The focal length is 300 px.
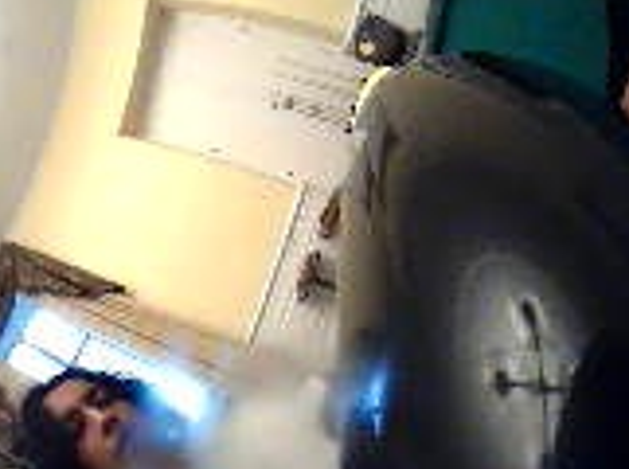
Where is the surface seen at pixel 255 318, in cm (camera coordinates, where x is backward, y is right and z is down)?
(-274.5, -52.3, 79.1)

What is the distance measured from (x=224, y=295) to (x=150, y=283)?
0.733 m

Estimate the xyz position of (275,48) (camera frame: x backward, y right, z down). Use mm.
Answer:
(-2775, -294, -1876)

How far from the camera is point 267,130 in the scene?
2.897 meters

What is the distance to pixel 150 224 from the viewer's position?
259.4 cm

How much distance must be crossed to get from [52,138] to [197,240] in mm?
2082

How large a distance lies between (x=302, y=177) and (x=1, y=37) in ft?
10.867

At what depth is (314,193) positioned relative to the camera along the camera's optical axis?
2.902m

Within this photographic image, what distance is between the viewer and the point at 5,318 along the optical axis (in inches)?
66.71

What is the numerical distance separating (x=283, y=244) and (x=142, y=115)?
2.019 meters

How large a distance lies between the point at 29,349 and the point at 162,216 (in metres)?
2.215

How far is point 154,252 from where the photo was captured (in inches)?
101.68

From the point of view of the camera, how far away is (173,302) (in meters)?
2.581

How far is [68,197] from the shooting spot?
7.966ft

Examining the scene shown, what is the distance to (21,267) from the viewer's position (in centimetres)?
190.6

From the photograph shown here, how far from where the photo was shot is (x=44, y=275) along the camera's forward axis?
6.501 ft

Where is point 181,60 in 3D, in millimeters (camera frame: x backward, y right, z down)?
(-2685, -1271, -1861)

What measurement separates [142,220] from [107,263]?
1.877 ft
